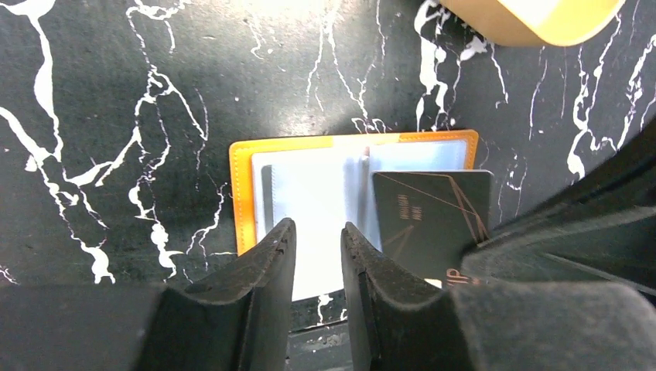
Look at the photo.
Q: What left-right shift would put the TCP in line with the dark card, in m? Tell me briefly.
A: That's 0.055 metres right.
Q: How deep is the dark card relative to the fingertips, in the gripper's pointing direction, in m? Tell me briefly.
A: It's 0.015 metres.
